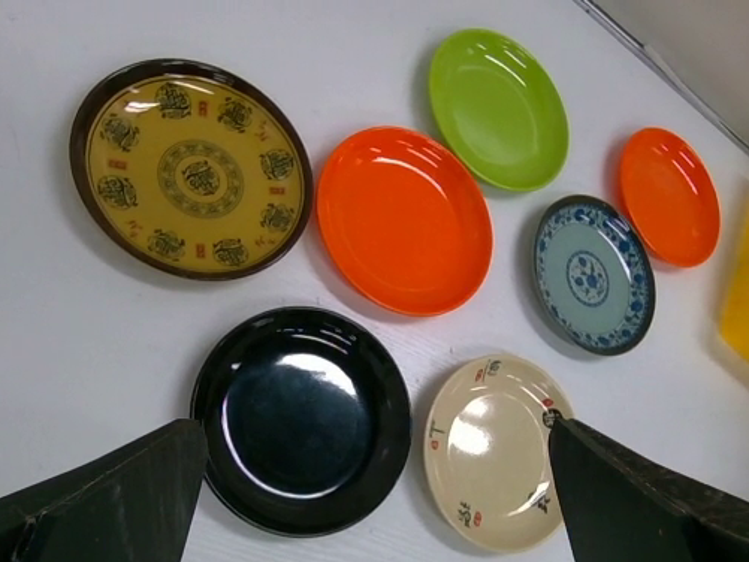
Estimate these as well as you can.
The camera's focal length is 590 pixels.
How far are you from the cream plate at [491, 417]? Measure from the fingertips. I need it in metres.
0.326
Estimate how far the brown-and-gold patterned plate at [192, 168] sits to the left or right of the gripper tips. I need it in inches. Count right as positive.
-5.0
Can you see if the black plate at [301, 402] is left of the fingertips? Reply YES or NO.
YES
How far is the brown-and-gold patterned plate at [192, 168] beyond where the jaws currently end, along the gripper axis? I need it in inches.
10.3
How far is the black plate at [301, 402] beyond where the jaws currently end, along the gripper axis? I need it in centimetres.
14.7
